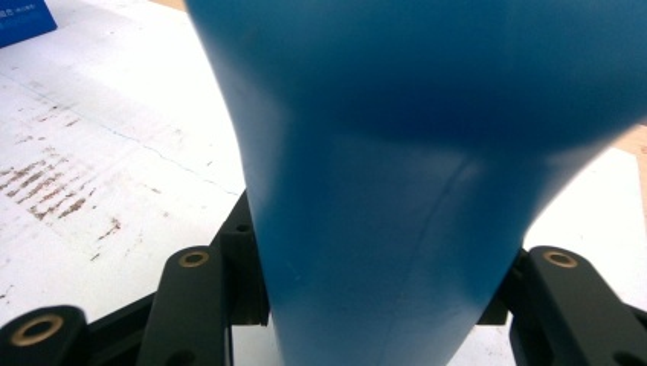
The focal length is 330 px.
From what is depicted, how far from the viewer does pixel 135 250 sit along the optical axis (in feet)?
0.609

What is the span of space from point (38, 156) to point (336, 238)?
273 millimetres

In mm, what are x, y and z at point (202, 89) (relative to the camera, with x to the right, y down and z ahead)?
(-110, -87, 303)

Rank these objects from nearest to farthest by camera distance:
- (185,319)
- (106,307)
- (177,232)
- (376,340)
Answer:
1. (185,319)
2. (376,340)
3. (106,307)
4. (177,232)

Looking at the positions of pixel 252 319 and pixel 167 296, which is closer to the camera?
pixel 167 296

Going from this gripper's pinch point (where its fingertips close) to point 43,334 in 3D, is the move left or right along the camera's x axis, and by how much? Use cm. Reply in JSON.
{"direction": "left", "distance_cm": 5.4}

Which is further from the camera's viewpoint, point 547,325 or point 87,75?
point 87,75

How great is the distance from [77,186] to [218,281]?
8.18 inches

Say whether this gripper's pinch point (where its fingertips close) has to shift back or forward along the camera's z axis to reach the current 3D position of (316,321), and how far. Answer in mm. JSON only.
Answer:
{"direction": "back", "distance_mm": 37}

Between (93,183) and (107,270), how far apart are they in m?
0.073

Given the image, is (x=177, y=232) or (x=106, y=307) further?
(x=177, y=232)

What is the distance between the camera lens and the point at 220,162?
0.780 feet

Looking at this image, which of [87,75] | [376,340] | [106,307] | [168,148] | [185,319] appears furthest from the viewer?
[87,75]

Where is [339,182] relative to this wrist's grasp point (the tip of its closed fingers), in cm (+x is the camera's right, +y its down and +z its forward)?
(-0.7, -0.8, -6.5)

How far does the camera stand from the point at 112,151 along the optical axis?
24.1 cm

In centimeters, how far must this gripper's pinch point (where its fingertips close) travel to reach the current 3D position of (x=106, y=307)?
13.8

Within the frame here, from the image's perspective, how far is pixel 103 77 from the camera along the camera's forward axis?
311mm

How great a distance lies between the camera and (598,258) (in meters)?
0.193

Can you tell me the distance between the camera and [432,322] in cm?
7.3

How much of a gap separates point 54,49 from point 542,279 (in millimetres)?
459

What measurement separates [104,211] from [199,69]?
7.10 inches

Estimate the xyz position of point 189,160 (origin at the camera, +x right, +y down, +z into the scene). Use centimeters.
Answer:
(-9.5, -1.6, 23.7)

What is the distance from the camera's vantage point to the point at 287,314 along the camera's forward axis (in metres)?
0.079

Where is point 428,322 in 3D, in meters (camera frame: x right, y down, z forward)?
(0.023, 0.031, 0.073)

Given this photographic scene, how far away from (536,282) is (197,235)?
0.569 feet

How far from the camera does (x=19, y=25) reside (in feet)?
1.138

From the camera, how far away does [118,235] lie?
0.192m
